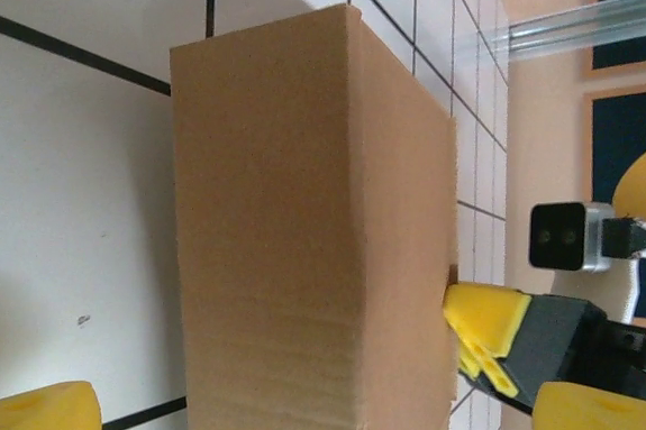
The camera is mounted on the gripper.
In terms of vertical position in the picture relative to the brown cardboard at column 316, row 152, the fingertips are further down.
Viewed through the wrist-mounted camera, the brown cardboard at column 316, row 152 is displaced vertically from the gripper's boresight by 4.5 centimetres up.
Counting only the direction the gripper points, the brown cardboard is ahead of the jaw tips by 3.2 centimetres.
